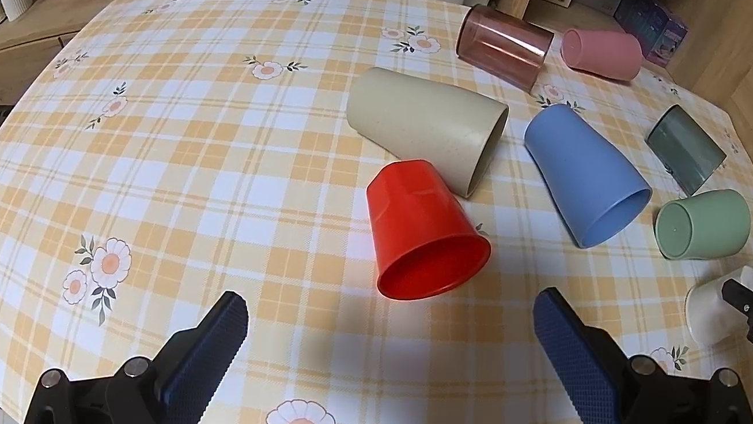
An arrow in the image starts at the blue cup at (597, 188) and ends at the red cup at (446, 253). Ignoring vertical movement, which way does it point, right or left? left
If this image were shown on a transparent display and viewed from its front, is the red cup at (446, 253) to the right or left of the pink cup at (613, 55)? left
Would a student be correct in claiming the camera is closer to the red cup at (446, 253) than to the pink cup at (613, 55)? yes
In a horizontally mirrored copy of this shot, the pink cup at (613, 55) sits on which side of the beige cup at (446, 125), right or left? left
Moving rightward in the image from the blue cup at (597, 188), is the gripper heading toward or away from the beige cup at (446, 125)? away from
